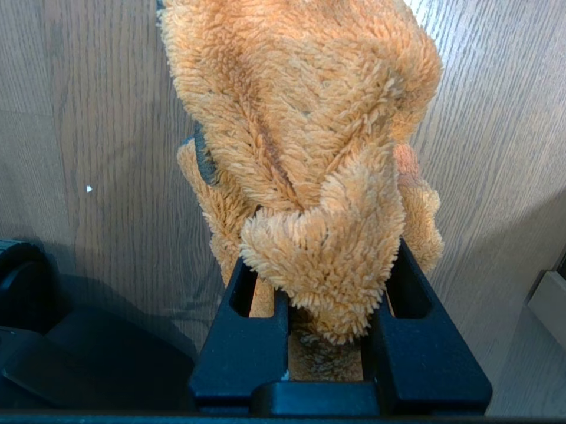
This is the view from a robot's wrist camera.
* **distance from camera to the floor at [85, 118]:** 41.8 centimetres.
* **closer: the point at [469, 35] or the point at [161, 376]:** The point at [469, 35].
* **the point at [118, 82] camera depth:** 40.2 centimetres.
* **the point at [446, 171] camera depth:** 43.9 centimetres.
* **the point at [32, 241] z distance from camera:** 48.6 centimetres.
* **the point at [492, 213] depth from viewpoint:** 46.4 centimetres.
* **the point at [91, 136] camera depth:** 42.7 centimetres.
